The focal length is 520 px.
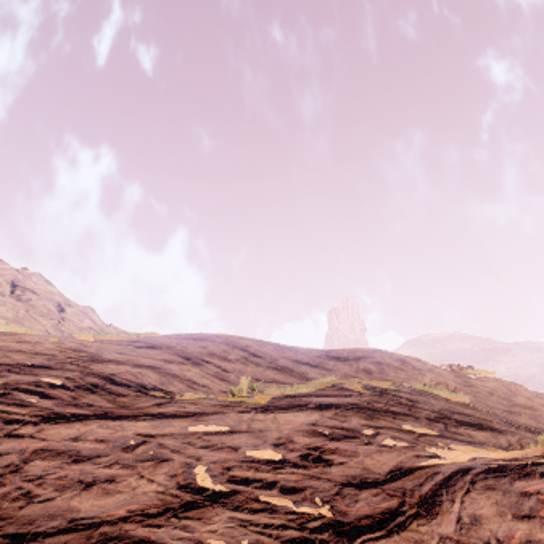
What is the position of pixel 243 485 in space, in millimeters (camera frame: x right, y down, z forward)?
(-256, 2193, 5257)

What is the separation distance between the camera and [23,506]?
5.07 meters

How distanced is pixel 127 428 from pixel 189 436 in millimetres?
882

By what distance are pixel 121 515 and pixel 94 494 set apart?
24.4 inches

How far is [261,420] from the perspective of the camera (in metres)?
7.20

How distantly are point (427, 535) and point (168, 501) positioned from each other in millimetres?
2414

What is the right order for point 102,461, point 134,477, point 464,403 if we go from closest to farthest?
point 134,477, point 102,461, point 464,403

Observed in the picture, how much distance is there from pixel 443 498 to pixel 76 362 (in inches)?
315

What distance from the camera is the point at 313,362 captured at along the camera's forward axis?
46.8 feet

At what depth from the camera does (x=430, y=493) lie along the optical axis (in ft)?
15.3

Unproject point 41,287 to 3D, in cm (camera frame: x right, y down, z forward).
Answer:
(-1487, 116, 3562)

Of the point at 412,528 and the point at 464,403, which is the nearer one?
the point at 412,528

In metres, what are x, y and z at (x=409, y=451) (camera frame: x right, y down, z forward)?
(1.72, 2.23, 6.15)

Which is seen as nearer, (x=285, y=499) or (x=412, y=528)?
(x=412, y=528)

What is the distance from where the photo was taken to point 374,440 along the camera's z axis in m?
6.55

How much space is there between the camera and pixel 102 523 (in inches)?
182

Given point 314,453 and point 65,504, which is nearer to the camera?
point 65,504

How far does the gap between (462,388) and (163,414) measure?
36.4ft

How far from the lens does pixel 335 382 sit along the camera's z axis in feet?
33.4

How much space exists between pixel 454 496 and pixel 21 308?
3048cm

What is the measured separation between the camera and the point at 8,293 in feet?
104

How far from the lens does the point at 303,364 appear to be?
13.9m

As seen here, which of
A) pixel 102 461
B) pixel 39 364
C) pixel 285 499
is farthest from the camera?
pixel 39 364
